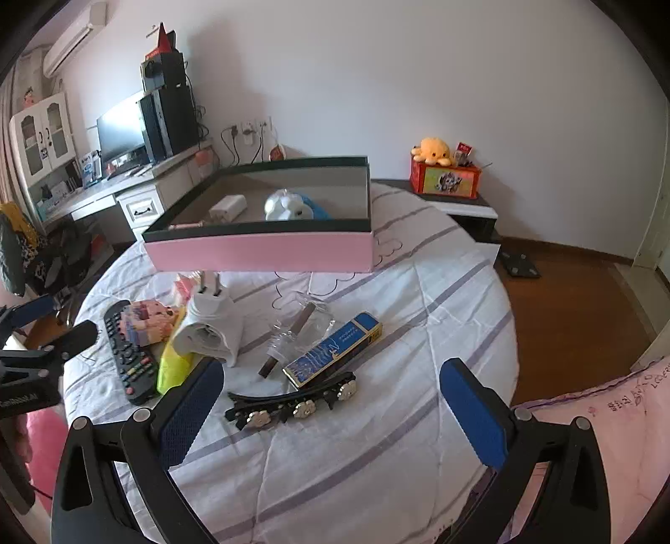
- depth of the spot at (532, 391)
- The depth is 737 mm.
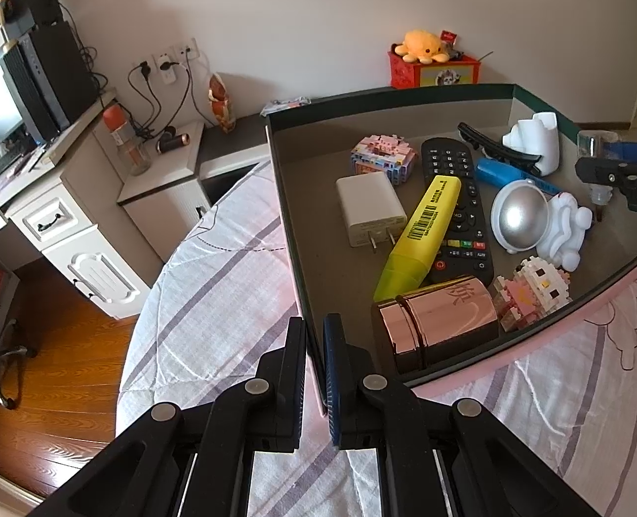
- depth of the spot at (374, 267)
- The depth is 190 mm.
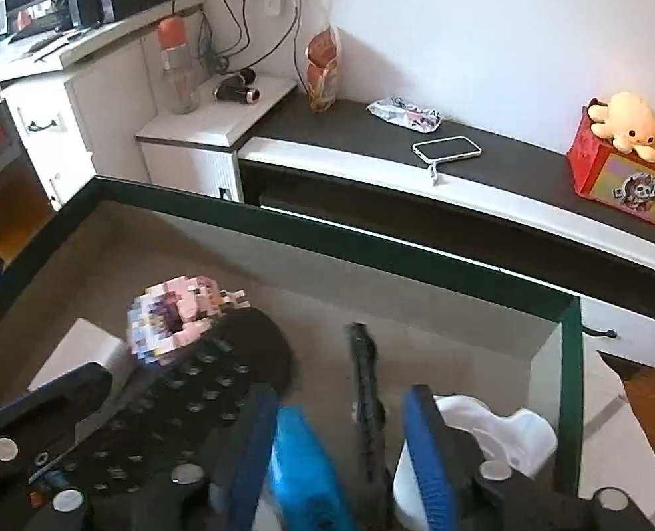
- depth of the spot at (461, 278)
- The depth is 180 mm.
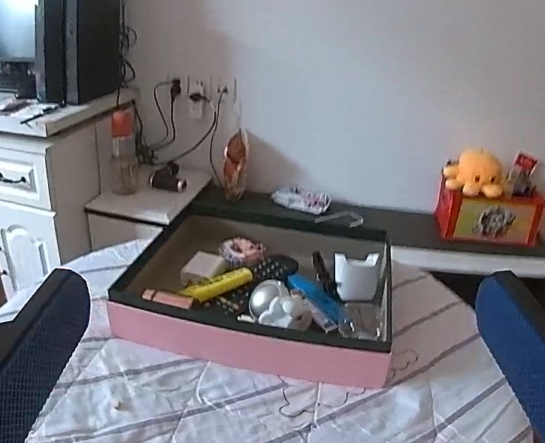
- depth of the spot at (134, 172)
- The depth is 1421 mm.
